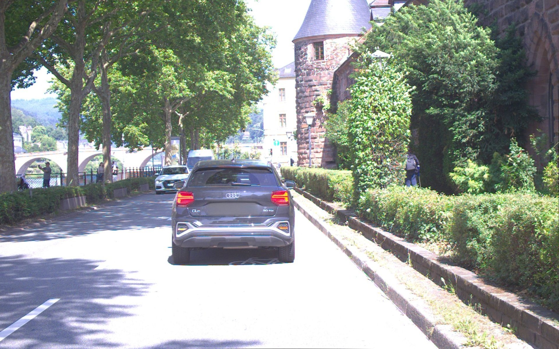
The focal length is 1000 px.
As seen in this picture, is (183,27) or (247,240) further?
(183,27)

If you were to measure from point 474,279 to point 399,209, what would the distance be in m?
6.44

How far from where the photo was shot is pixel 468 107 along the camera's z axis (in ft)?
97.9

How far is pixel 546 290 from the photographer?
8328 millimetres

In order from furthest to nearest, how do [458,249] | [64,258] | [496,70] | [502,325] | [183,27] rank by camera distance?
1. [183,27]
2. [496,70]
3. [64,258]
4. [458,249]
5. [502,325]

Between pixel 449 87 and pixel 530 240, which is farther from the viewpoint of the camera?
pixel 449 87

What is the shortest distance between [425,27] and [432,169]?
256 inches

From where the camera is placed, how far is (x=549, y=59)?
1149 inches

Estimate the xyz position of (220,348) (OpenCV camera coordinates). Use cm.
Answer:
(-45, 139, 789)

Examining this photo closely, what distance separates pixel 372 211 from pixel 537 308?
37.6 ft

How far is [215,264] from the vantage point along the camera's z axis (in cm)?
1422

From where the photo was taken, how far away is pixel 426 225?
13.4m

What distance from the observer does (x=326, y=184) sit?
33.0 m

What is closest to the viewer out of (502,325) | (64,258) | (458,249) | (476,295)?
(502,325)

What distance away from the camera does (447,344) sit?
7.85 metres

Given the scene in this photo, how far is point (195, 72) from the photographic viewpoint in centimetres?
7924

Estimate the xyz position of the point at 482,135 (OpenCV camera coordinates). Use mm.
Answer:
(6009, -1021, 29274)

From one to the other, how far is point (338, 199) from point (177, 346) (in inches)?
822

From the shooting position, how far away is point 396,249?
14.6m

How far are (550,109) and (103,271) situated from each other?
19361 mm

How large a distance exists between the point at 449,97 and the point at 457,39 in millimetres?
1744

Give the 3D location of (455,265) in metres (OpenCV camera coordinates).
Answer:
(1.90, 1.00, 10.68)

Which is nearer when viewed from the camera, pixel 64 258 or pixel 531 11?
pixel 64 258
